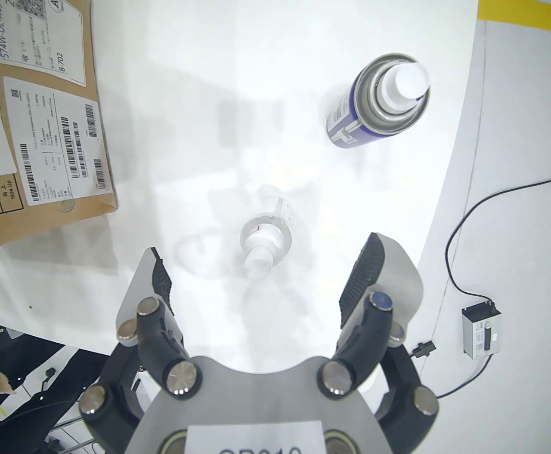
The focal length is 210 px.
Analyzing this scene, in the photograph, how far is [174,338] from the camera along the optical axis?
7.3 cm

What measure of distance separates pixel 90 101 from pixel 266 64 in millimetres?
176

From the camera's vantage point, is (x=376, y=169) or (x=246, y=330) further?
(x=246, y=330)

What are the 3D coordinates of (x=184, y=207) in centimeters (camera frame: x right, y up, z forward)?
(-10.4, 2.0, 24.1)

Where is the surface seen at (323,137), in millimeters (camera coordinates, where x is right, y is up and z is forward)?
(50, 86, 204)

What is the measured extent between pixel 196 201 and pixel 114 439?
0.685 feet

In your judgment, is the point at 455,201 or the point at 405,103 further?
the point at 455,201

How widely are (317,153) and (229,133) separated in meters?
0.093

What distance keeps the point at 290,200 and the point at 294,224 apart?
0.028 meters

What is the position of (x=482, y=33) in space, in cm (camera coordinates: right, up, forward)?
(68.3, 62.9, 57.7)

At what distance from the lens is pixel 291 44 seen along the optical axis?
0.183 metres

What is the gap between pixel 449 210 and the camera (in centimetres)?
73.5

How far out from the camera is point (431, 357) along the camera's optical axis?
910 mm

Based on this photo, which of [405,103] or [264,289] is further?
[264,289]

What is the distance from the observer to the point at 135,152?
0.745ft

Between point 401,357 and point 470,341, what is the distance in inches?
45.64

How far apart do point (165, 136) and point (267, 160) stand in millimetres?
114

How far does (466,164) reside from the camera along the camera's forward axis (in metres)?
0.689

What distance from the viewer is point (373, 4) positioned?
0.167 meters

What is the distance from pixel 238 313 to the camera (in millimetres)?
279

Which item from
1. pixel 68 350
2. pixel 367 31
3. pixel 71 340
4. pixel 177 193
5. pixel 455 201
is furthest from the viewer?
pixel 68 350

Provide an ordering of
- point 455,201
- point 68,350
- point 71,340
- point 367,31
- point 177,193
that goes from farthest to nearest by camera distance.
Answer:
1. point 68,350
2. point 455,201
3. point 71,340
4. point 177,193
5. point 367,31

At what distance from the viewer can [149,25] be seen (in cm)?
18.7
